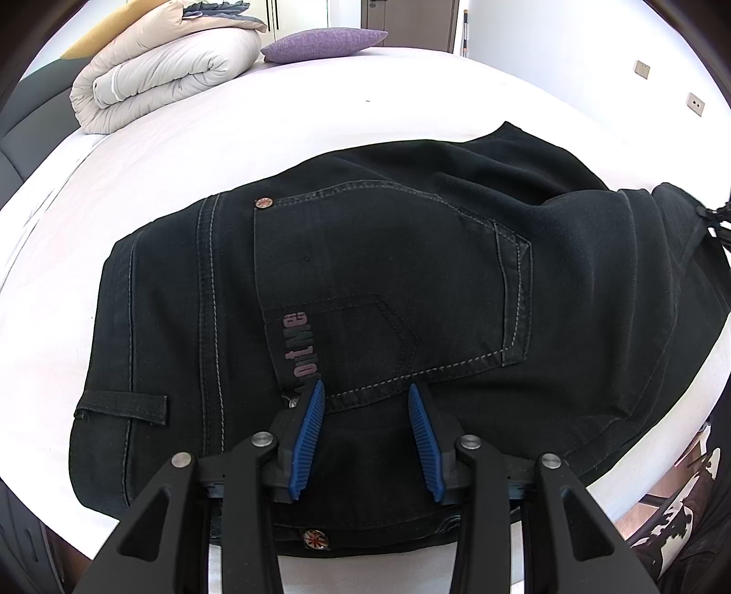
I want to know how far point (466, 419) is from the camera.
Roughly 4.4 in from the viewpoint.
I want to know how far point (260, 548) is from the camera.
Roughly 1.5 in from the viewpoint.
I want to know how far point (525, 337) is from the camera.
Roughly 4.9 in from the viewpoint.
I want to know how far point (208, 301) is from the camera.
Roughly 4.8 in from the viewpoint.
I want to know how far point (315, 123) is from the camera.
Roughly 10.8 in from the viewpoint.
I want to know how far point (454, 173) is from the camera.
Roughly 6.9 in from the viewpoint.
